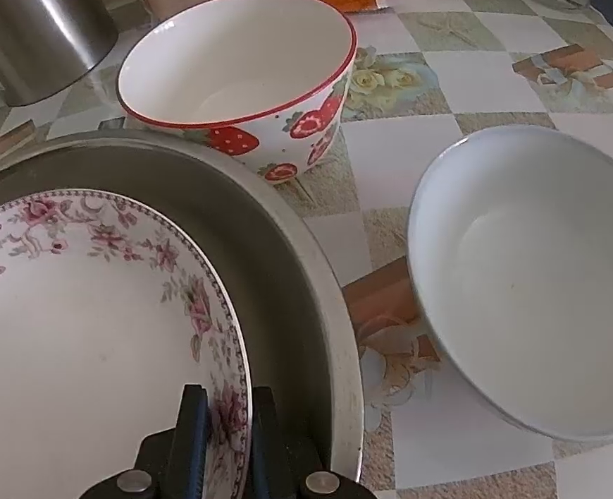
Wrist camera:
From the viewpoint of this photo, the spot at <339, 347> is 0.110m away.
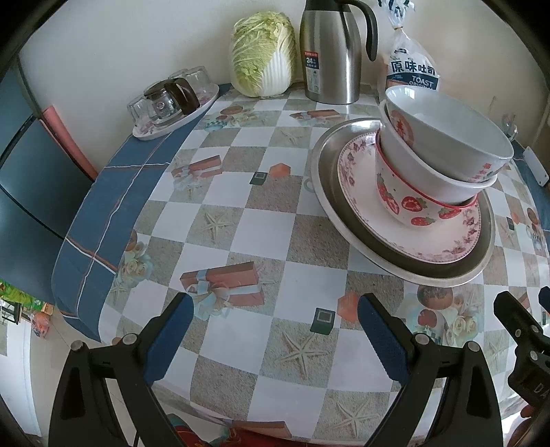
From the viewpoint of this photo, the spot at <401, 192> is 0.142m away.
